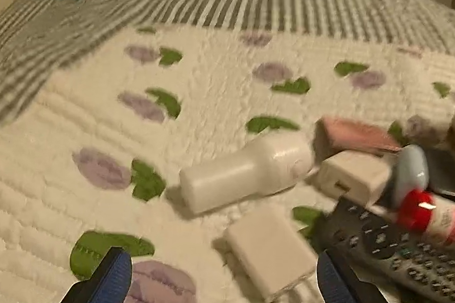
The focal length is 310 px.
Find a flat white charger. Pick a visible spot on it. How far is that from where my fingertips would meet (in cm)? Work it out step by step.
Where the fingertips would meet: pixel (222, 252), depth: about 13.1 cm
Flat white charger: pixel (269, 253), depth: about 17.8 cm
Forward = object depth - fingertip depth = 17.8 - 13.1 = 4.7 cm
Right of the fingertips: about 2.8 cm
Down from the fingertips: about 1.4 cm
Straight-line distance = sqrt(forward^2 + right^2 + down^2) = sqrt(4.7^2 + 2.8^2 + 1.4^2) = 5.6 cm
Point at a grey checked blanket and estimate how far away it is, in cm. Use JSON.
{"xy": [46, 41], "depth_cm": 32.2}
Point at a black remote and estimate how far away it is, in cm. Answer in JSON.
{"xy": [404, 255], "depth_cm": 16.9}
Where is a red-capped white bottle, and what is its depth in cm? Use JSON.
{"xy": [444, 223], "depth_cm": 17.4}
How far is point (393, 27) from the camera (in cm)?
38.6
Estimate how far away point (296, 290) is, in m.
0.180
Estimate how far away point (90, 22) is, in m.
0.411
